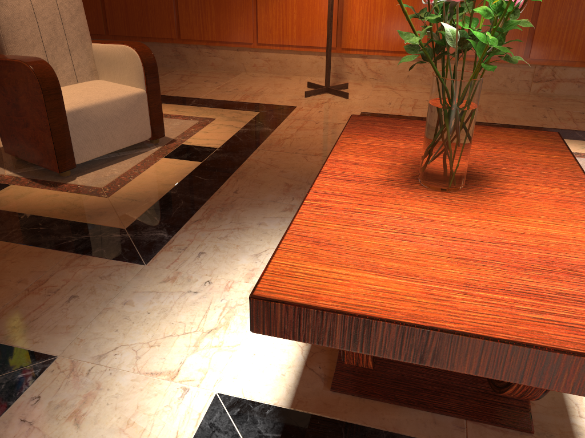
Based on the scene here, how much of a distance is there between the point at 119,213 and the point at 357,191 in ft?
4.58

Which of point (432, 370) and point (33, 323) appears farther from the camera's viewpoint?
point (33, 323)

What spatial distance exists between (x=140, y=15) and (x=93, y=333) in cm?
416

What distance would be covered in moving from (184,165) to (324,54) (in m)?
2.41

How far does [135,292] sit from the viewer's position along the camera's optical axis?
70.1 inches

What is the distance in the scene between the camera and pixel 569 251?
104 cm

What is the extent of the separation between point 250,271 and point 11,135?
1.71 meters

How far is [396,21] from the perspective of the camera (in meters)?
4.40

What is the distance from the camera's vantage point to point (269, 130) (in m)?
3.40

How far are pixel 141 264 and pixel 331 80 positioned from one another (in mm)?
3258

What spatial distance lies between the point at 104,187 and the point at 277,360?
1.49m

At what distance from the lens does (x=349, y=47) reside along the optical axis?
15.1 feet

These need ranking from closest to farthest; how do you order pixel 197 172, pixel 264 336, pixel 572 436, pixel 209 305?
pixel 572 436 → pixel 264 336 → pixel 209 305 → pixel 197 172

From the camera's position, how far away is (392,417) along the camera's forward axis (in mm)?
1314

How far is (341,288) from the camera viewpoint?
3.02 ft

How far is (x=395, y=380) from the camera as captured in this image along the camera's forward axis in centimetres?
141

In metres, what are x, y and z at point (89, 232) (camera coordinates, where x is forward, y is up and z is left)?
(2.15, -0.14, 0.86)

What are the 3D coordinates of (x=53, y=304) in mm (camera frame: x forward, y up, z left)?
(1713, -359, 809)

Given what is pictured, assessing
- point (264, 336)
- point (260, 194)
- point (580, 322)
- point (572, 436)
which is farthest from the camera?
point (260, 194)

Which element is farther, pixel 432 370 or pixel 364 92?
pixel 364 92

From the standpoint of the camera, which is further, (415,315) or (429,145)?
(429,145)

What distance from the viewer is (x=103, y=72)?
10.1 feet

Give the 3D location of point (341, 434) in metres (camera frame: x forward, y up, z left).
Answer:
(1.27, -0.59, -0.12)
